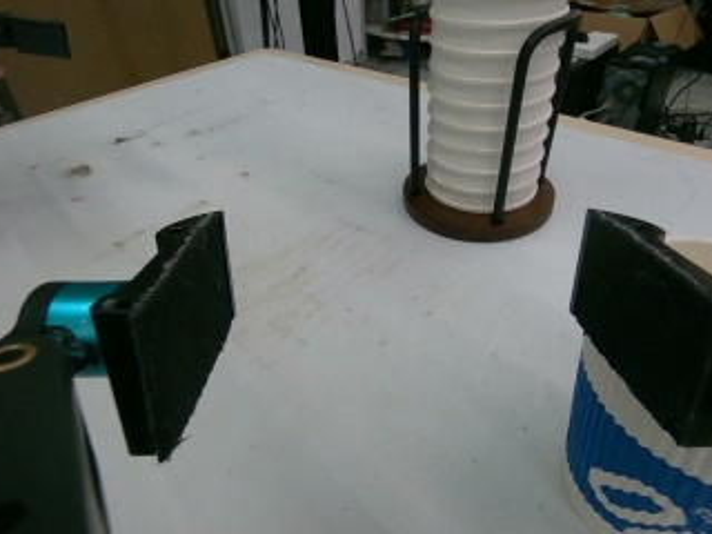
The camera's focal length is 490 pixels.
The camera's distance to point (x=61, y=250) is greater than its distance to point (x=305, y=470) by 0.141 m.
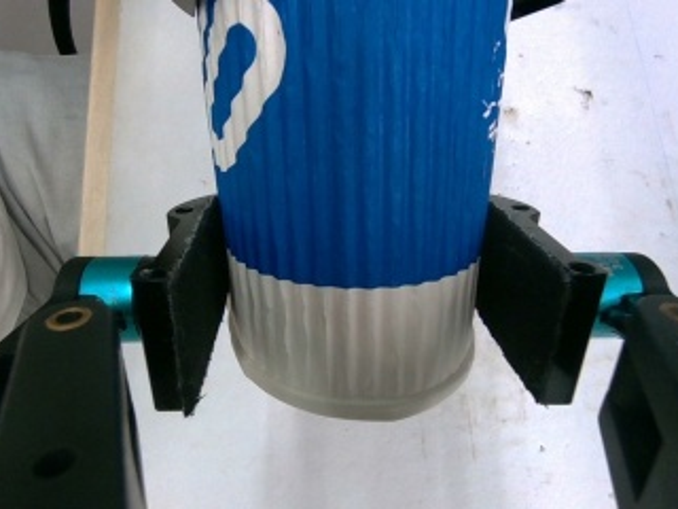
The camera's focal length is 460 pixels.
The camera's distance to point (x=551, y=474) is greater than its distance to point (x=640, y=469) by 0.145 m.
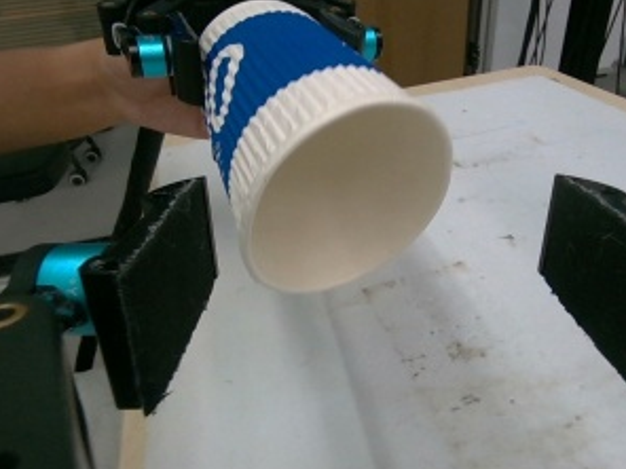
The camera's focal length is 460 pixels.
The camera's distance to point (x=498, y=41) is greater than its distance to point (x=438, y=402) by 1.585 m.
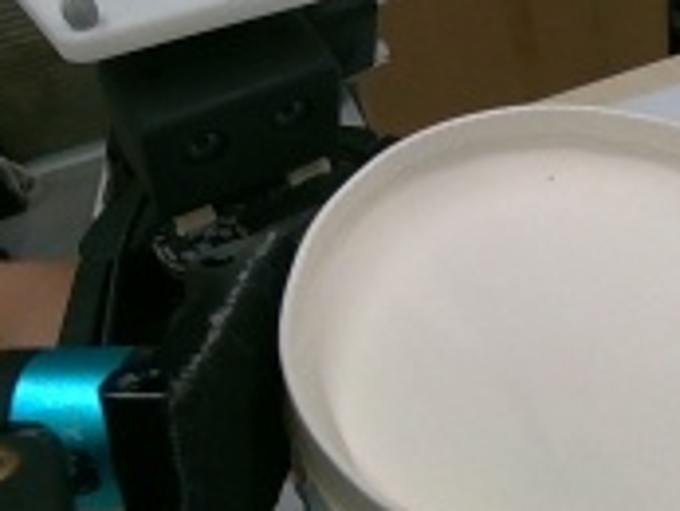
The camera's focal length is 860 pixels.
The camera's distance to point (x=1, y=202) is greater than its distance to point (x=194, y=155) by 2.330 m.
